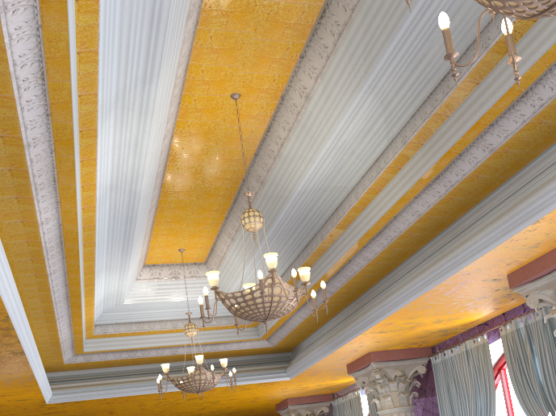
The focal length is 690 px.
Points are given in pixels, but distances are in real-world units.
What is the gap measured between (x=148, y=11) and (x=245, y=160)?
10.4ft

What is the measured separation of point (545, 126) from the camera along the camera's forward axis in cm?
523

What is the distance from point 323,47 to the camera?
5827 millimetres

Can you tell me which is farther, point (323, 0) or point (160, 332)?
point (160, 332)

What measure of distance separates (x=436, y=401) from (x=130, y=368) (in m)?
5.14

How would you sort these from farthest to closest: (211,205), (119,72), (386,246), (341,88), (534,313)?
(211,205), (534,313), (386,246), (341,88), (119,72)

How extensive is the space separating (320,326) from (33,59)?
747 centimetres

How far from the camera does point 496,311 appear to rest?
28.3ft

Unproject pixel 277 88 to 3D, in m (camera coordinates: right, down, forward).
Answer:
(0.00, -1.02, 6.53)

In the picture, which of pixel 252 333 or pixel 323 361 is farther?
pixel 252 333

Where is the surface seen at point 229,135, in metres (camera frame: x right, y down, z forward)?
(-0.47, -0.68, 7.21)

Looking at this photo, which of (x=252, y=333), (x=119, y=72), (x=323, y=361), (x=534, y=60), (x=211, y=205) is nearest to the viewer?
(x=534, y=60)

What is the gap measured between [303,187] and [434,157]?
1855 mm

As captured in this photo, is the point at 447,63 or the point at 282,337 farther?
the point at 282,337

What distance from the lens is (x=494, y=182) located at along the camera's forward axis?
6.11 metres

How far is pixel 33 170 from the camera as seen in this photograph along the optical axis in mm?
4926

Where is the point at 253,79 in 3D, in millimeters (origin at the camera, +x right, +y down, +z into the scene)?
(-197, -1064, 6362)

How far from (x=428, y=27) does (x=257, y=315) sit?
249 centimetres

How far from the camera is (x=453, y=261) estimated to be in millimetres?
6524

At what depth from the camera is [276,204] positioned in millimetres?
7867

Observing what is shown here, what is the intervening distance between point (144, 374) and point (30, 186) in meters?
7.17

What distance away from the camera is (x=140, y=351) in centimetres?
1097

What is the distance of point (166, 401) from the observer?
1235 cm
